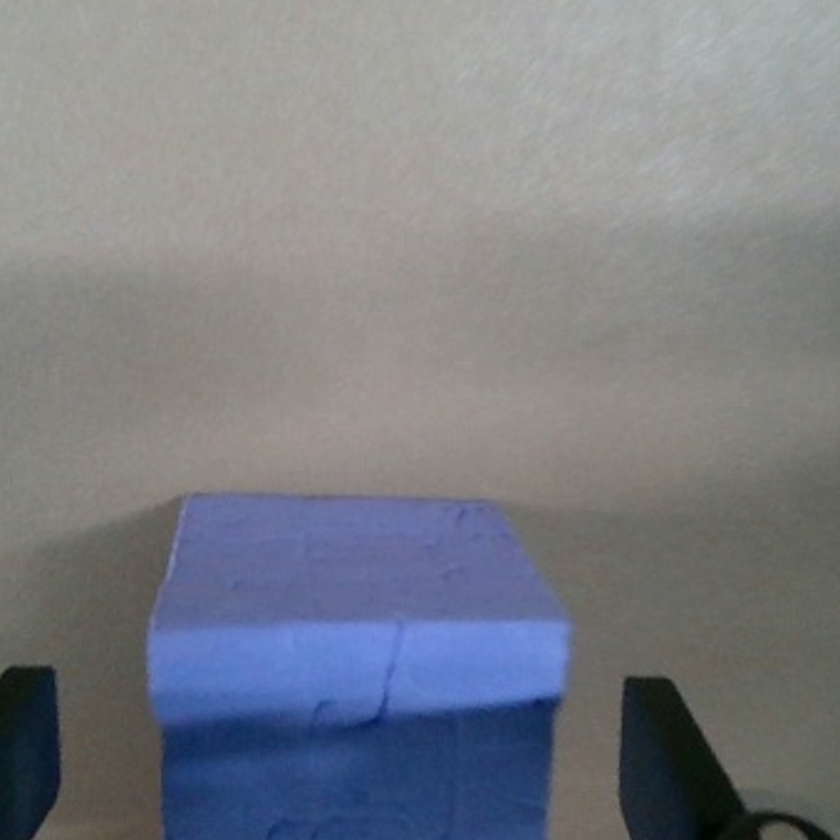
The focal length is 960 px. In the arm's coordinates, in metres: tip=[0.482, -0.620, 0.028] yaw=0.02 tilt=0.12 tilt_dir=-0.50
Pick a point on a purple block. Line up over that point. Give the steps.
Purple block: pixel (358, 752)
Where the gripper would land: (341, 725)
Offset right in the image ≈ 0.002 m
Offset up in the image ≈ 0.011 m (as if seen from straight overhead; perspective puts the point's pixel below the landing spot)
Image right, in the arm's axes = (cos(yaw), sin(yaw)) = (cos(0.02), sin(0.02)) = (1.000, 0.020)
Image up, in the arm's axes = (-sin(yaw), cos(yaw)) = (-0.020, 1.000)
Move = offset right × image right + offset up × image up = 0.002 × (1.000, 0.020) + 0.011 × (-0.020, 1.000) = (0.002, 0.011) m
Goal = tip + move = (0.482, -0.620) + (0.002, 0.011) = (0.484, -0.609) m
Distance to move = √(0.002² + 0.011²) = 0.011 m
Lined up already (within 0.02 m)? 0.011 < 0.02, so yes
